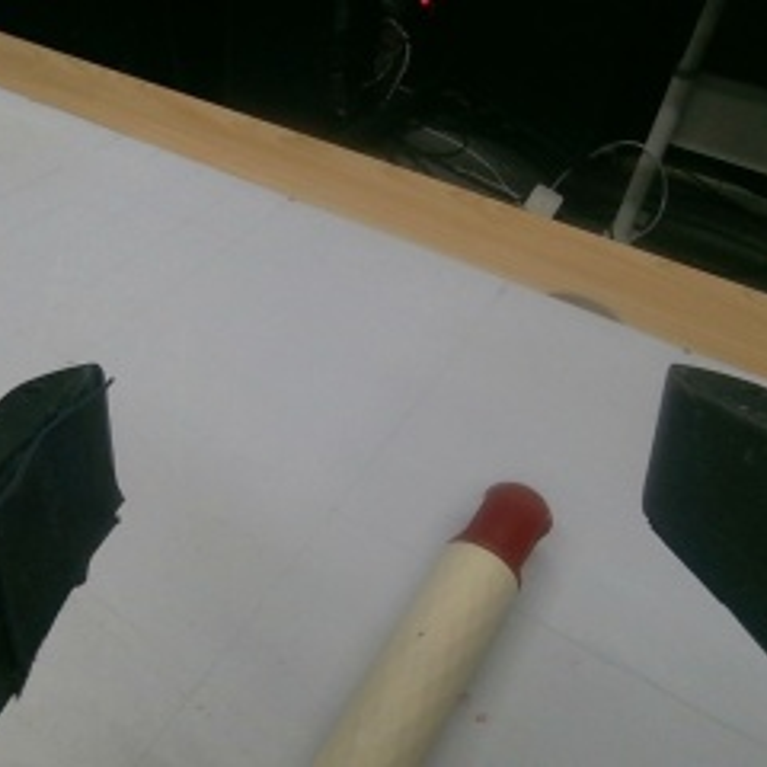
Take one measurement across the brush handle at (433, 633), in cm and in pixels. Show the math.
Actual size ≈ 2.1 cm
Edge pixels: (408, 618), (479, 661)
Apparent size = √((479 − 408)² + (661 − 618)²) = 83 px
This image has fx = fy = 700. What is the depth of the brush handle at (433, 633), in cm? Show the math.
Depth = focal length × actual size ÷ apparent size = 700 × 2.1 ÷ 83 = 17.7 cm
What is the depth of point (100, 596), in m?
0.200
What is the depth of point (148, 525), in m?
0.218
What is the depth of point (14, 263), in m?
0.310
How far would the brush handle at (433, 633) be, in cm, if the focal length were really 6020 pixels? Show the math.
Depth = focal length × actual size ÷ apparent size = 6020 × 2.1 ÷ 83 = 152.3 cm
